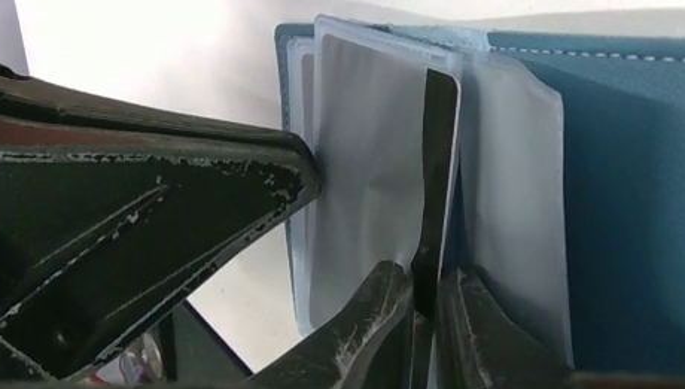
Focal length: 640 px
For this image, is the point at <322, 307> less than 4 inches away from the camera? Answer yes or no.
No.
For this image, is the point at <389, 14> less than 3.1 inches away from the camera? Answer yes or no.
No.
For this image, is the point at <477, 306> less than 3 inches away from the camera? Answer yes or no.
No.
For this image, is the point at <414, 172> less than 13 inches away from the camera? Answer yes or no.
Yes.
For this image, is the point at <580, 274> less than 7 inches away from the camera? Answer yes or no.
Yes.
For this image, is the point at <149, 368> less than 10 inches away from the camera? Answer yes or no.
No.
